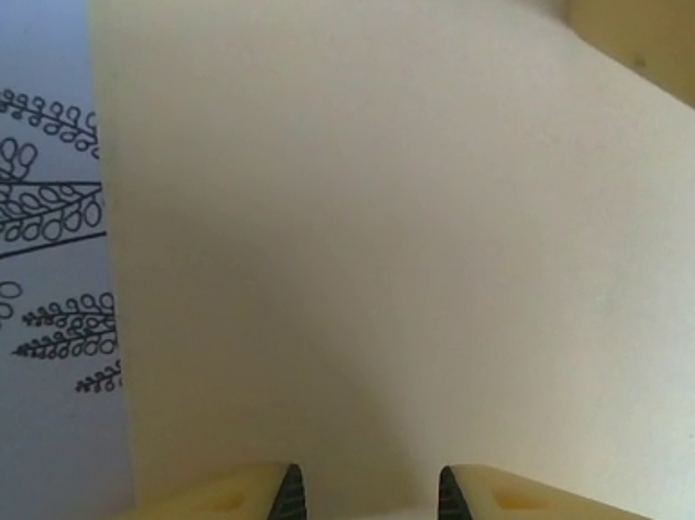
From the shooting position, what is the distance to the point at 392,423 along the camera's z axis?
10.3 centimetres

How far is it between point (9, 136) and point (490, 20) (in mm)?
66

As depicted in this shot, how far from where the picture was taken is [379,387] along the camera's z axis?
10.2 centimetres

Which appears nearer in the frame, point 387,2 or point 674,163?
point 387,2

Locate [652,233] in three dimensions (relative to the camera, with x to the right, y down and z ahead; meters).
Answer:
(0.054, -0.005, 0.124)

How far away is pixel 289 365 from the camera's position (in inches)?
3.71

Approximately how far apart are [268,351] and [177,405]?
0.52 inches

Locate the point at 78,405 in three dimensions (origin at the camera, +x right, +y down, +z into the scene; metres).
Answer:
(-0.031, 0.017, 0.082)

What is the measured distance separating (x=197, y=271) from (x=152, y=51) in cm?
2.6

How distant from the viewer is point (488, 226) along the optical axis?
107mm

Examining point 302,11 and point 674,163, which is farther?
point 674,163

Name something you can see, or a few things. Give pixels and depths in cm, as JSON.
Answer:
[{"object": "sheet", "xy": [425, 201], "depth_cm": 10.0}]

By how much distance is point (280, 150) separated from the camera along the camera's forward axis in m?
0.089

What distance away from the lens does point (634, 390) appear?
0.127 meters

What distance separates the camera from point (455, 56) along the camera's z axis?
0.099 m

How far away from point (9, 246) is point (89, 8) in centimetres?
2.8

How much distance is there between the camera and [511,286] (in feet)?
0.362

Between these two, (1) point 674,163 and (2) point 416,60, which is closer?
(2) point 416,60
